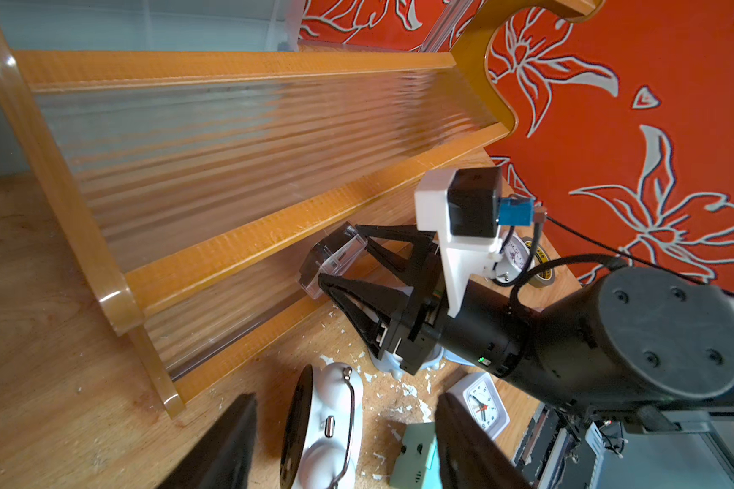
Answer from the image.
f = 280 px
With the gripper as reference, the small white square clock sits to the right.
For the fingertips to be even with the small white square clock, the arm must advance 0.18 meters.
